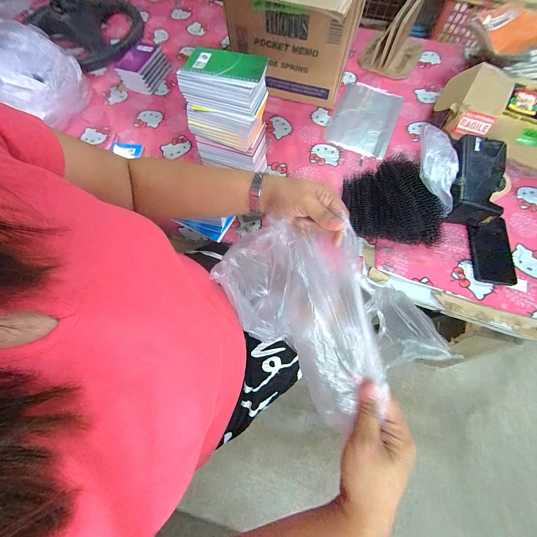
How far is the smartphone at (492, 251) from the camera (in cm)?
49.8
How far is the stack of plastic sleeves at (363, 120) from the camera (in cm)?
65.3
